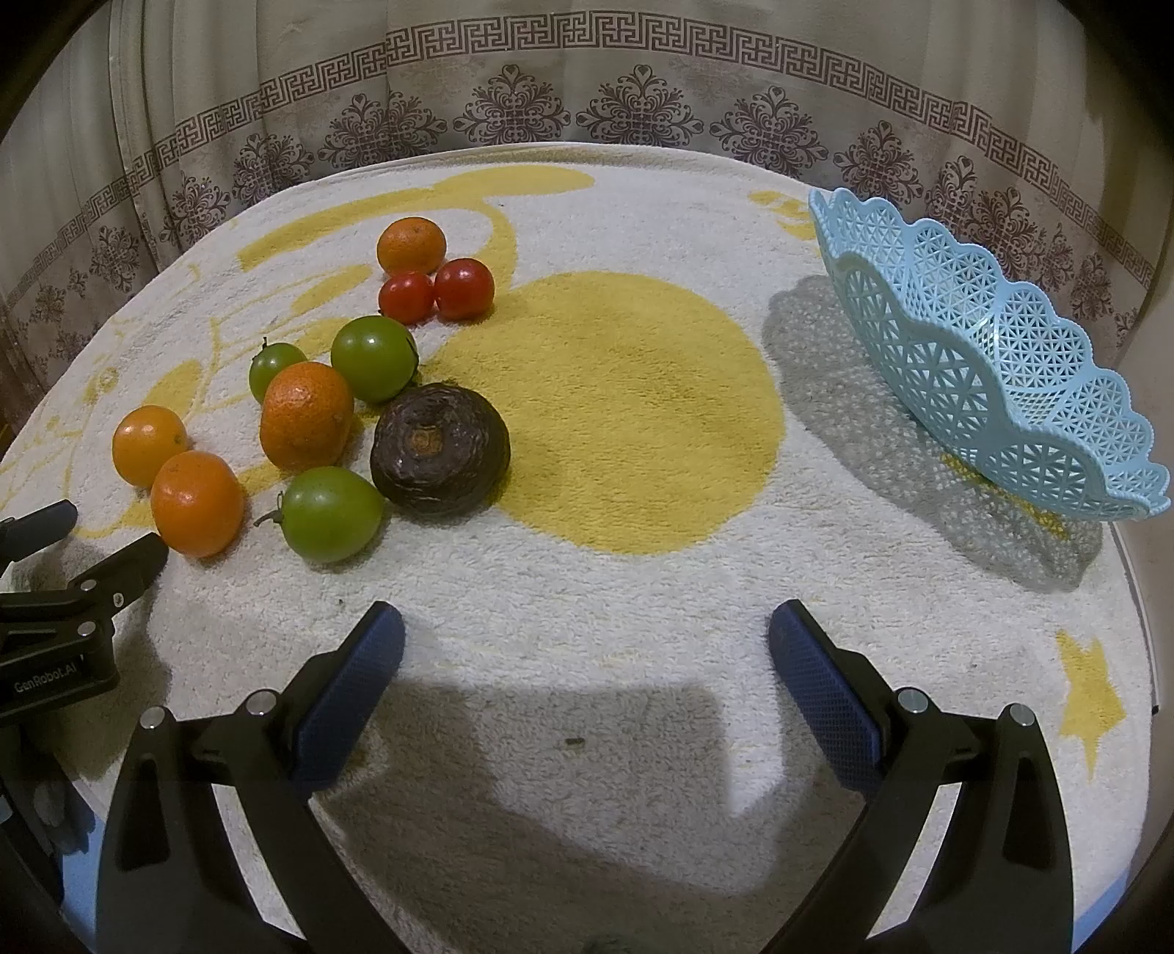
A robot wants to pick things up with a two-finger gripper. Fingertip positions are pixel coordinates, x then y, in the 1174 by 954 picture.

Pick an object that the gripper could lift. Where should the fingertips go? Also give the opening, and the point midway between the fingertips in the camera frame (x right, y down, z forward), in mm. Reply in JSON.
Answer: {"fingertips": [[277, 553], [538, 456]], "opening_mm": 89, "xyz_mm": [-54, 7, 126]}

